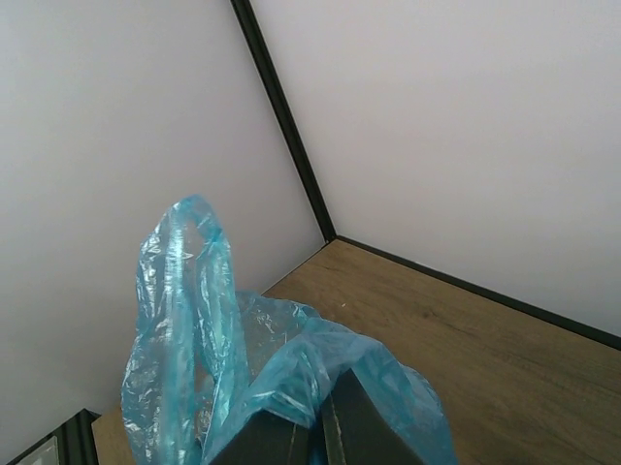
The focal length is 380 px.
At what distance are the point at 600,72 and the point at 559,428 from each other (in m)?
0.43

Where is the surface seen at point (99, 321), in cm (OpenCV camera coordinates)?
(-44.6, 18.9, 80.0)

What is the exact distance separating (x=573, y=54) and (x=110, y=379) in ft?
3.30

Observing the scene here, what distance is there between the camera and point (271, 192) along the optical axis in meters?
0.98

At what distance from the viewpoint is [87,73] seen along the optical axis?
68.0cm

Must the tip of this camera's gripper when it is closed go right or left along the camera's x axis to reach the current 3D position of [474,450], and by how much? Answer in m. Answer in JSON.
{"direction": "right", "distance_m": 0.218}

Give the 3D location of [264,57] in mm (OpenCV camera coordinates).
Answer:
(-100, -397, 854)

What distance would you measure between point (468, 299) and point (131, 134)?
2.395 ft

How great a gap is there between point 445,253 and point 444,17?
0.44 m

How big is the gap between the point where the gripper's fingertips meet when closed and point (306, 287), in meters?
0.82

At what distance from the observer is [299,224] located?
105.3 cm

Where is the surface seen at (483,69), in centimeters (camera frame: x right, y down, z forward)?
(23.4, -21.9, 50.2)

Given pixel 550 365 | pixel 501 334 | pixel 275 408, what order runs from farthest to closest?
pixel 501 334 → pixel 550 365 → pixel 275 408

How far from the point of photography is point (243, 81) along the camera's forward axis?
0.86m

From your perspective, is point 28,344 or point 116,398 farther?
point 116,398

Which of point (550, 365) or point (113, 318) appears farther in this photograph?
point (113, 318)

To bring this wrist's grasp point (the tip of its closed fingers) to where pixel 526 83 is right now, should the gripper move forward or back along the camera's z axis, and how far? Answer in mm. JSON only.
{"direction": "forward", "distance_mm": 376}

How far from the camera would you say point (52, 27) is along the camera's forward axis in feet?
2.09

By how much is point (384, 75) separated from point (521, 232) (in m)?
0.34

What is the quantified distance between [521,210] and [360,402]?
0.61 metres

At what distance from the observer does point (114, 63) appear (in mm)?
702

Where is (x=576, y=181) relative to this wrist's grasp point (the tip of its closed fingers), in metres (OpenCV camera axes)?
(0.350, -0.101, 0.396)

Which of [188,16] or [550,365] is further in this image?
[188,16]

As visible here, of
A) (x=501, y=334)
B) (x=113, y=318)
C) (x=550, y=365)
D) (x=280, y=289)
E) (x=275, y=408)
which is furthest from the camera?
(x=280, y=289)

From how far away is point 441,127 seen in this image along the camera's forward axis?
0.61 metres

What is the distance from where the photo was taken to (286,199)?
3.310 feet

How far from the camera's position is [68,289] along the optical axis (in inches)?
29.54
